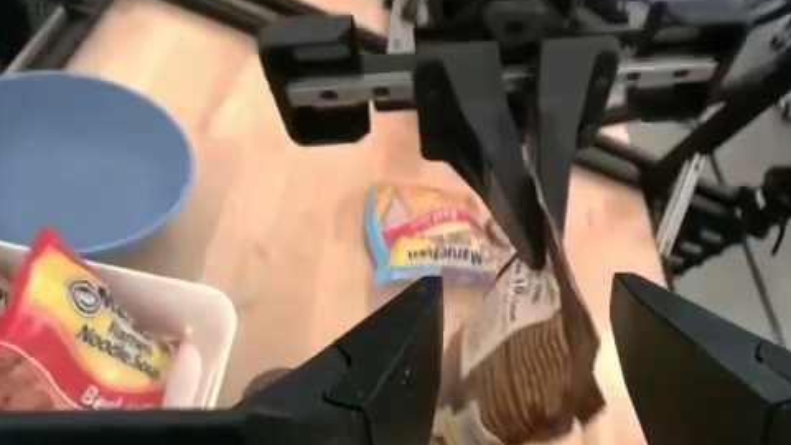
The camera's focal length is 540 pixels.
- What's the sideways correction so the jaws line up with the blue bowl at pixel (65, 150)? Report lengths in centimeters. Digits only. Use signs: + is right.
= -31.9
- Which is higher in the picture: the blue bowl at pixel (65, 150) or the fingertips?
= the blue bowl at pixel (65, 150)
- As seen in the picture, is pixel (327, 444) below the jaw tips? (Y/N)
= Y
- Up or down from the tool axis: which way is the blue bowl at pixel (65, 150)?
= down
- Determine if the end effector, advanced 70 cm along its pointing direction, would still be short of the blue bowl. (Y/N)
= N
